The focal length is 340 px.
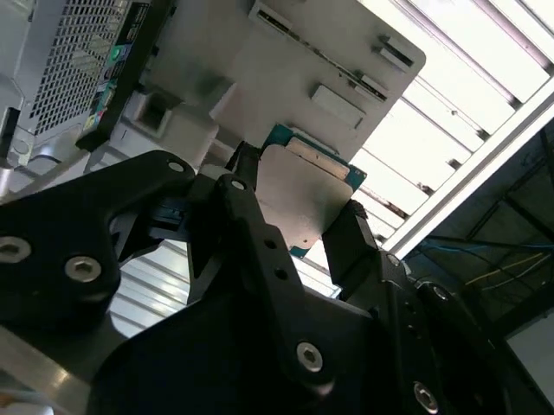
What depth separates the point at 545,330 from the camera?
1149 mm

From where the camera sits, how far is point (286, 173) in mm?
143

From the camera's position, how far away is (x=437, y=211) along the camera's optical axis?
401 millimetres

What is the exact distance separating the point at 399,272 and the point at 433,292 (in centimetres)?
1.2

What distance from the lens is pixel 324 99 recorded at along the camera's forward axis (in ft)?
1.06

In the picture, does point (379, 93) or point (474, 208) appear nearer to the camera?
point (379, 93)

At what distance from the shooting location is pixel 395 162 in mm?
373

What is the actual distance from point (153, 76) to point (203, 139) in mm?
159

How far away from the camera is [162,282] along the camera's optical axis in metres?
0.46

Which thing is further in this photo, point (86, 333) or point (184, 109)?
point (184, 109)

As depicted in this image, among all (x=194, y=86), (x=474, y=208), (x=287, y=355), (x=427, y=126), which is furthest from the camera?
(x=474, y=208)

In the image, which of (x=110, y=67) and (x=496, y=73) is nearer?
(x=110, y=67)

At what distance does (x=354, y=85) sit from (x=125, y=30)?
198mm

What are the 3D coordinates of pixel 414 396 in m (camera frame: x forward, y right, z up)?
(0.066, 0.027, -0.037)

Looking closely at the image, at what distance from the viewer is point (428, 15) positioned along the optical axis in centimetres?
30.5

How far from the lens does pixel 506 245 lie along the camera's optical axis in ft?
4.08

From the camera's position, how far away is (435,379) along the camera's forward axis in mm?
73

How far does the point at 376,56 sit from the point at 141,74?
0.22 m

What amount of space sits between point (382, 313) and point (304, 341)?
0.04 m

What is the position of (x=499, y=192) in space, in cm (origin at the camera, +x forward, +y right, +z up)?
(128.5, 84.8, 4.8)

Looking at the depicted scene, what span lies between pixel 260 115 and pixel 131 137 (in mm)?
141

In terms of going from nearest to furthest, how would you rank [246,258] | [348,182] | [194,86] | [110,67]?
[246,258], [348,182], [110,67], [194,86]

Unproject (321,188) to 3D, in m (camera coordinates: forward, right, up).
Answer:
(0.147, 0.020, 0.007)
